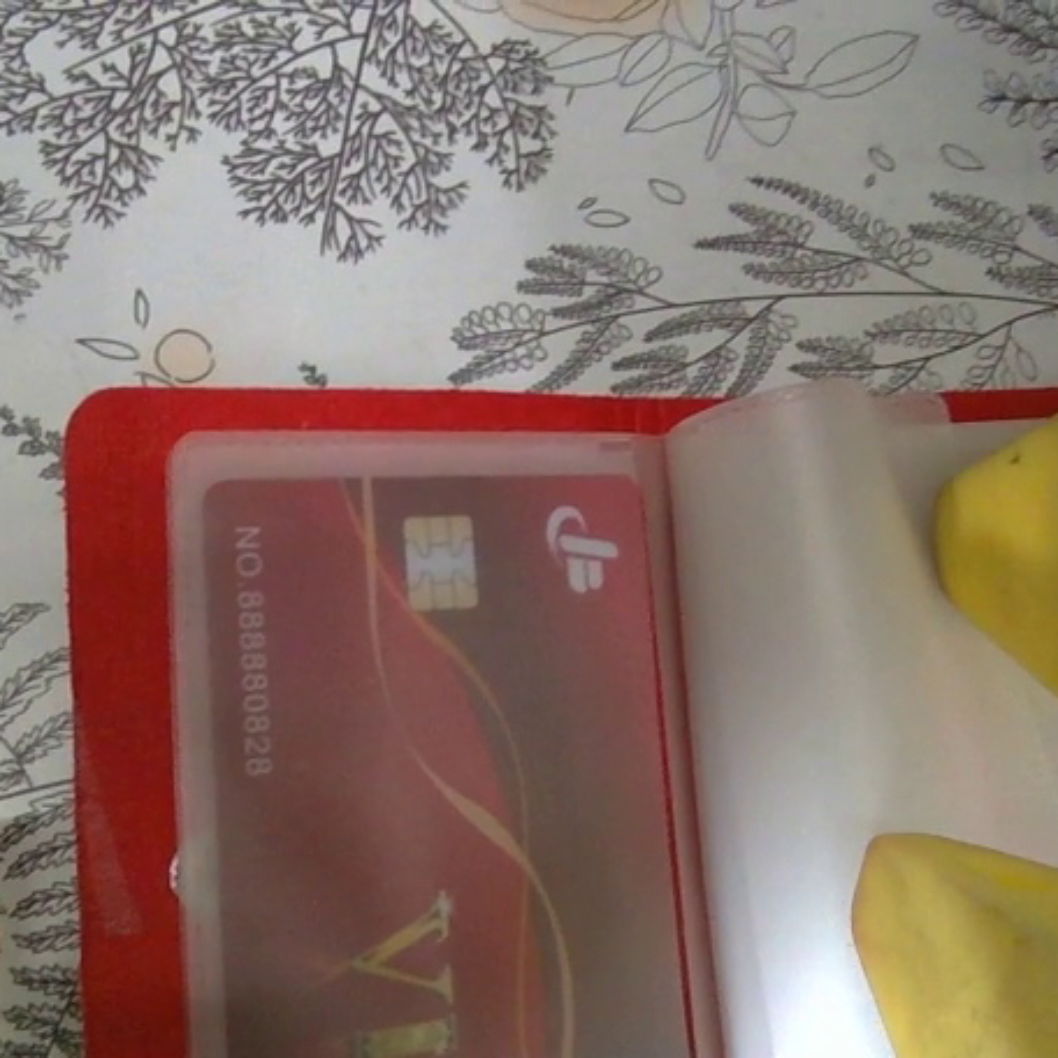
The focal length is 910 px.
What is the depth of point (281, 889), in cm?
9.8
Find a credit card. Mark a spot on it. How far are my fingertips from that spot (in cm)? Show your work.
Where the fingertips would meet: pixel (422, 889), depth ≈ 9.4 cm
Credit card: pixel (446, 892), depth ≈ 10.1 cm
Ahead = object depth - fingertip depth = 10.1 - 9.4 = 0.7 cm
Right of the fingertips ≈ 0.3 cm
Down from the fingertips ≈ 0.3 cm
Total distance = √(ahead² + right² + down²) = √(0.7² + 0.3² + 0.3²) = 0.8 cm
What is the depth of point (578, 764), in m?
0.11
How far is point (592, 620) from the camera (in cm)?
11.0
